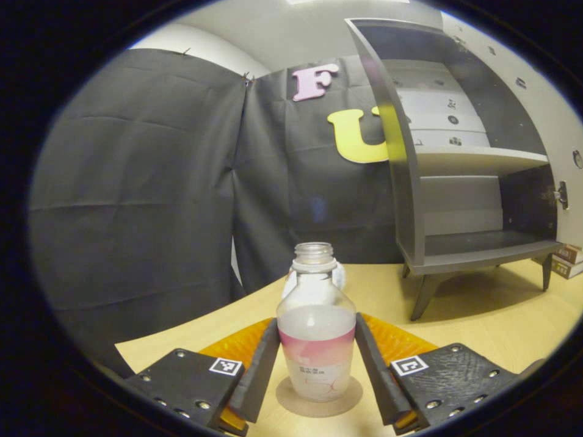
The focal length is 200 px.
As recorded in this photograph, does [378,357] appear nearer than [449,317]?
Yes

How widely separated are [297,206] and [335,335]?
0.73 meters

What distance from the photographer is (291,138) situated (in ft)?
2.80

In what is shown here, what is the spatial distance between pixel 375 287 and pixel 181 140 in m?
1.03

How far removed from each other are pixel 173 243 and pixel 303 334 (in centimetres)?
78.9

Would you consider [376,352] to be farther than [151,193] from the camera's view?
No

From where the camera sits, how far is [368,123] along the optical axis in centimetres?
69.7

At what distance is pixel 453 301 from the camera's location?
266 mm

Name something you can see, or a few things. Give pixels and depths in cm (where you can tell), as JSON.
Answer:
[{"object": "round brown coaster", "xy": [348, 401]}, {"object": "grey wooden cabinet", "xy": [464, 181], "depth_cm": 38.3}, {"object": "clear uncapped plastic bottle", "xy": [316, 331]}]

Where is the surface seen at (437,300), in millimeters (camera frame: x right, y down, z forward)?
(306, 203, 295)

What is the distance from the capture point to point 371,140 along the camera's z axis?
26.93 inches

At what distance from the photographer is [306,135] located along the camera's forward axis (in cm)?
82.2

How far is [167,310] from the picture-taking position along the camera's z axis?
61.5 cm

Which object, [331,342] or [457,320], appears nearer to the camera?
[331,342]

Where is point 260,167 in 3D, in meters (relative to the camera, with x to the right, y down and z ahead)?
(-0.154, -0.275, 0.897)

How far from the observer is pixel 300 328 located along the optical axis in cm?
10.6

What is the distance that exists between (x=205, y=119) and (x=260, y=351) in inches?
43.93

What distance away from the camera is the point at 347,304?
0.12m
